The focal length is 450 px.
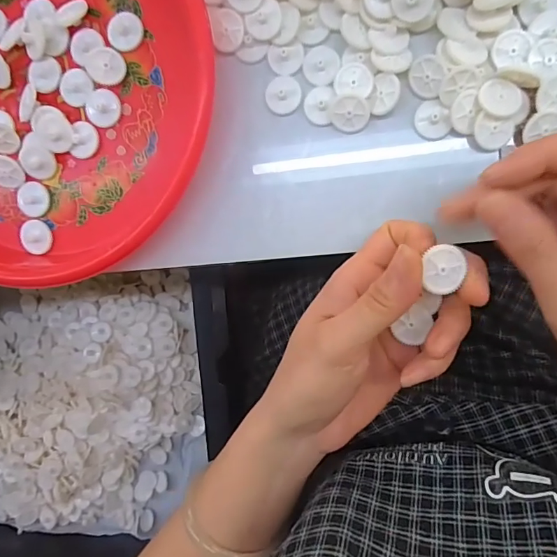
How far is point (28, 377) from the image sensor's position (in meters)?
0.519

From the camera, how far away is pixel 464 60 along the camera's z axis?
221 millimetres

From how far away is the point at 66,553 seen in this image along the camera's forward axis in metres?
0.576

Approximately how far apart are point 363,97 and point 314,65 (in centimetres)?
3.6

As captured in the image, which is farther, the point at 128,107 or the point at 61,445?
the point at 61,445

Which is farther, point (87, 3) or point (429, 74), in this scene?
point (87, 3)

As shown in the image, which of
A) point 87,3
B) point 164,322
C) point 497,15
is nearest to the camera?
point 497,15

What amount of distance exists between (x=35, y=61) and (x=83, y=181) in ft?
0.254

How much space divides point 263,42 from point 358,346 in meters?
0.181

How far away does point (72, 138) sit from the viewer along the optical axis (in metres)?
0.279

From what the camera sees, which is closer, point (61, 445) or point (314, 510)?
point (314, 510)

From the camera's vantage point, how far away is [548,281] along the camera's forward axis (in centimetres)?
18.0

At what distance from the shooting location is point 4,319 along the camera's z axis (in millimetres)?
557

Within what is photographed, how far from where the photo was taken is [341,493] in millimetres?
229

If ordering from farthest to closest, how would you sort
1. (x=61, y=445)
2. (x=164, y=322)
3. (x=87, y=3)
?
(x=61, y=445)
(x=164, y=322)
(x=87, y=3)

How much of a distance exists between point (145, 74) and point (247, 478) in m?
0.242

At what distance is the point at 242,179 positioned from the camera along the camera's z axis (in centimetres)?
26.5

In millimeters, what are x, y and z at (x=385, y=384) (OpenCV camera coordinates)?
(57, 56, 239)

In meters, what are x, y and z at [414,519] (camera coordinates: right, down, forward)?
(0.065, 0.115, 0.215)

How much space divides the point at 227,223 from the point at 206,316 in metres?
0.148

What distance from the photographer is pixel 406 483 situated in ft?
0.765

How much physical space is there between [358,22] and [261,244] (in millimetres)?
136

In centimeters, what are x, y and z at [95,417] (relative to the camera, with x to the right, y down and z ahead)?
(-19.2, 14.6, 49.2)
